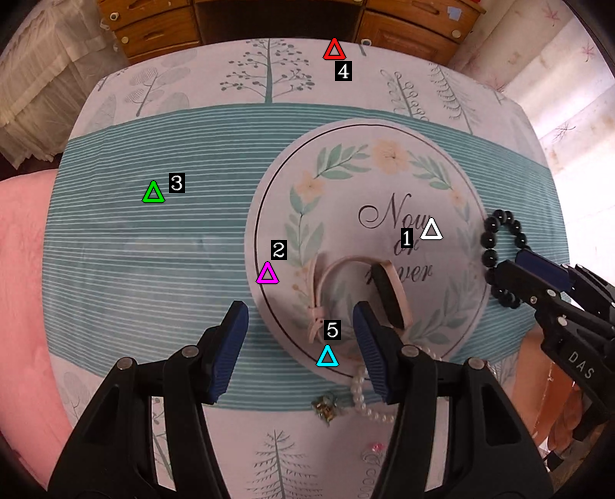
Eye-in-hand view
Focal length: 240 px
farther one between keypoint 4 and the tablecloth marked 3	Keypoint 4.
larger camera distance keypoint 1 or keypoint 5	Keypoint 1.
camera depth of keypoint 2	0.145 metres.
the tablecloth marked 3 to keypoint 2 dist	0.106 metres.
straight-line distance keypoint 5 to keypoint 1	0.117 metres.
